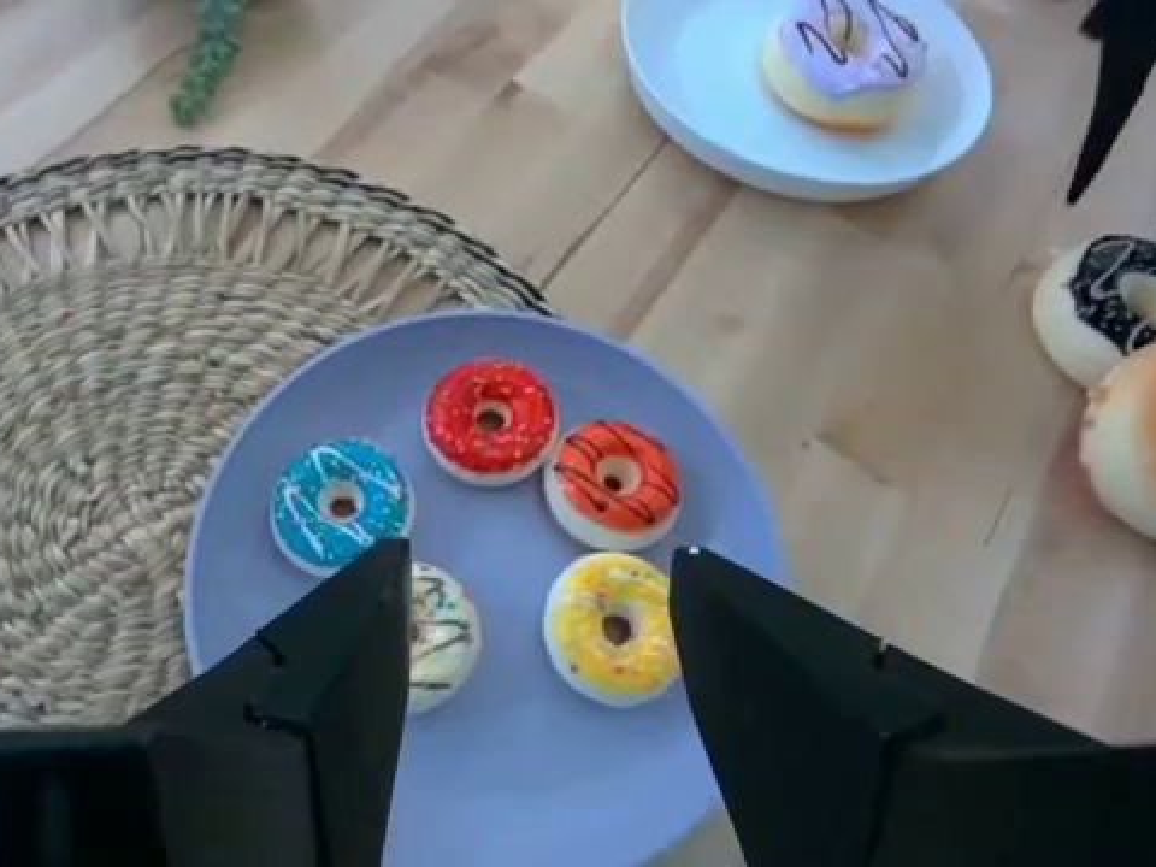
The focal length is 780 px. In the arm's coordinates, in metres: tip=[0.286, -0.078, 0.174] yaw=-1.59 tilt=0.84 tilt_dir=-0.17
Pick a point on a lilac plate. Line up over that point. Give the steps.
Lilac plate: at (246, 543)
Spot straight below the gripper: (433, 735)
Error right in the picture ~ -0.066 m
Error up in the picture ~ 0.060 m
Picture right, in the arm's axes = (cos(yaw), sin(yaw)) = (cos(-1.59), sin(-1.59)) = (-0.019, -1.000)
Picture up, in the arm's axes = (-sin(yaw), cos(yaw)) = (1.000, -0.019)
Move = error right * picture right + error up * picture up = -0.066 * (-0.019, -1.000) + 0.060 * (1.000, -0.019) = (0.061, 0.065) m
Goal = tip + move = (0.286, -0.078) + (0.061, 0.065) = (0.347, -0.013) m
Length of the move = sqrt(0.061**2 + 0.065**2) = 0.089 m
Lined up to begin with (within 0.02 m)? 0.089 >= 0.02, so no
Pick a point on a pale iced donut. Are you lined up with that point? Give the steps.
Pale iced donut: at (858, 46)
Spot straight below the gripper: (433, 735)
Error right in the picture ~ 0.207 m
Error up in the picture ~ 0.334 m
Picture right, in the arm's axes = (cos(yaw), sin(yaw)) = (cos(-1.59), sin(-1.59)) = (-0.019, -1.000)
Picture up, in the arm's axes = (-sin(yaw), cos(yaw)) = (1.000, -0.019)
Move = error right * picture right + error up * picture up = 0.207 * (-0.019, -1.000) + 0.334 * (1.000, -0.019) = (0.330, -0.213) m
Goal = tip + move = (0.286, -0.078) + (0.330, -0.213) = (0.616, -0.291) m
Length of the move = sqrt(0.330**2 + (-0.213)**2) = 0.393 m
Lined up (within 0.02 m)? 0.393 >= 0.02, so no
